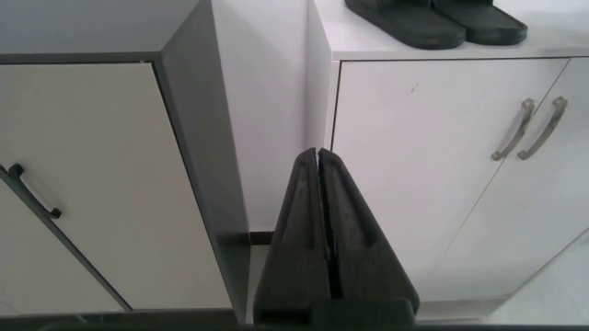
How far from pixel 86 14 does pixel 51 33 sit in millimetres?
60

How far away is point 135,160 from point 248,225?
536 mm

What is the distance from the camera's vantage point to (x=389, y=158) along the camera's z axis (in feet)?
1.232

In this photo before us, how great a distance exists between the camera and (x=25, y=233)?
0.467m

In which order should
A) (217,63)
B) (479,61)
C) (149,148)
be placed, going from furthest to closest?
(217,63), (149,148), (479,61)

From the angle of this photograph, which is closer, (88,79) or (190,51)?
(88,79)

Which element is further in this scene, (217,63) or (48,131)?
(217,63)

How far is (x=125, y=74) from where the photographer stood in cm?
30.0

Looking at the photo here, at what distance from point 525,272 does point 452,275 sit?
15.2 centimetres

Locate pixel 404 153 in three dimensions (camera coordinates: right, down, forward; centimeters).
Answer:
(13.6, -2.0, 37.1)

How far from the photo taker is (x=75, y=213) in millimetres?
442

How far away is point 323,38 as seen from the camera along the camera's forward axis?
0.336m

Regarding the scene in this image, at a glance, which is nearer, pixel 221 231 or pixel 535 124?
pixel 535 124

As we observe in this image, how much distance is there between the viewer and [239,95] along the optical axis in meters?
0.594

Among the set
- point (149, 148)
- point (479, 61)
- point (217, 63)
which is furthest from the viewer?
point (217, 63)

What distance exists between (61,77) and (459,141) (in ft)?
1.454

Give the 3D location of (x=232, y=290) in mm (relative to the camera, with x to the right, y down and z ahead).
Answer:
(-128, 252, 626)

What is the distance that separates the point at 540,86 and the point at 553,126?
5.6cm

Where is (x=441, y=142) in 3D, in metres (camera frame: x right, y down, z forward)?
(0.177, -0.033, 0.360)

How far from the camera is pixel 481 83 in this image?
308 mm

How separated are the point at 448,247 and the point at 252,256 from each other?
0.557m

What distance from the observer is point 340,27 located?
0.326 meters

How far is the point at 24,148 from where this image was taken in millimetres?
357
